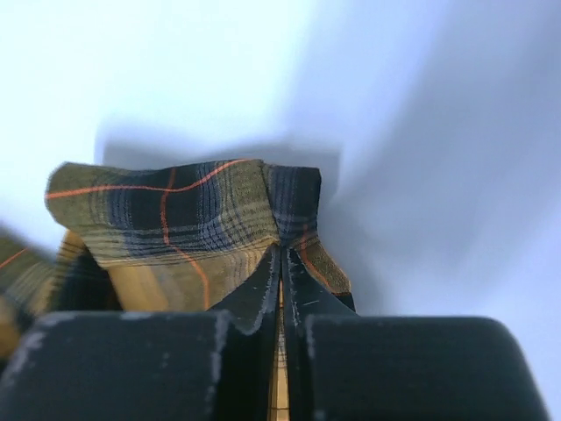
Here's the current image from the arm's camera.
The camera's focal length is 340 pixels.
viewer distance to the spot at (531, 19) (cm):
13
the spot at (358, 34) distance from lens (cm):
15
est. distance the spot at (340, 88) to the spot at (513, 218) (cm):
10
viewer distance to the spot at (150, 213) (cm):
16
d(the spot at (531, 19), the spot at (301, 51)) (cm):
9
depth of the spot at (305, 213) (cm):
15
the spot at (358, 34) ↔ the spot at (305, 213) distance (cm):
8
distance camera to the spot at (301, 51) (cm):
16
